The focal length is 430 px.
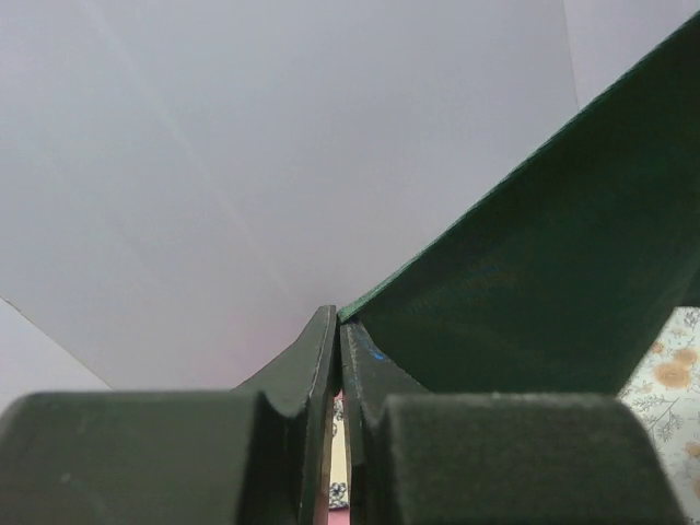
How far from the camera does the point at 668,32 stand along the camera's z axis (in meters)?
0.767

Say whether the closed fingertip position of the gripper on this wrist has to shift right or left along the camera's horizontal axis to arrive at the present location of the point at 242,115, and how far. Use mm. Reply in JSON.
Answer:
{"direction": "left", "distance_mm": 173}

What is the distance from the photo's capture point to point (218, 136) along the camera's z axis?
75.0 cm

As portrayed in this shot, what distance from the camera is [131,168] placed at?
2.354 ft

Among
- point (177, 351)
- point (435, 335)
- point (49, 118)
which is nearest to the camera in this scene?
point (435, 335)

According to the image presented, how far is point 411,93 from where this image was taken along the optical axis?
85.6cm

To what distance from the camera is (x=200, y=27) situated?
0.684 m

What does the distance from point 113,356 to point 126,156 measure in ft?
1.233

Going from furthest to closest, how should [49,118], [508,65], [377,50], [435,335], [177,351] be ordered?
[508,65] > [177,351] > [377,50] > [49,118] > [435,335]

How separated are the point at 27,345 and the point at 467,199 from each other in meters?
0.909

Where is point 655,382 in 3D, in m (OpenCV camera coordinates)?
(0.483, 0.178, 0.651)

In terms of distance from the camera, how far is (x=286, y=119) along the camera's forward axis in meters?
0.783

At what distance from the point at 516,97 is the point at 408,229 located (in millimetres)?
379

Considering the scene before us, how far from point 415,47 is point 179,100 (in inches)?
17.80

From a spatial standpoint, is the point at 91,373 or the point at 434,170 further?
the point at 434,170

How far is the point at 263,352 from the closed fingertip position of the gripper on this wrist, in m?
0.815

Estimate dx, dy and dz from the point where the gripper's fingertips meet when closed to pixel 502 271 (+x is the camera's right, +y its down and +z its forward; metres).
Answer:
(0.066, -0.016, 0.023)

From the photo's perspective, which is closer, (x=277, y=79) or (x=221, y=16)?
(x=221, y=16)

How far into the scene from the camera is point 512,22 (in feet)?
2.886

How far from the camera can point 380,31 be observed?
2.595ft

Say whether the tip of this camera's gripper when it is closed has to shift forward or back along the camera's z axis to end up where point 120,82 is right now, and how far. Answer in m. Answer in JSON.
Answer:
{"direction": "forward", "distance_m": 0.519}

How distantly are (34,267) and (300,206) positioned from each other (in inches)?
18.59

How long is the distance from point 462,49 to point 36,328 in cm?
96.1

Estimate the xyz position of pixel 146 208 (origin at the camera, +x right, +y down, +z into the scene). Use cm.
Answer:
(-34.2, -10.1, 74.6)

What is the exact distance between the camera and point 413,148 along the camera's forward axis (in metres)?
0.900

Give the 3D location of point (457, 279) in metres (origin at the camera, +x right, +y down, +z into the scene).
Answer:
(0.044, 0.005, 0.162)
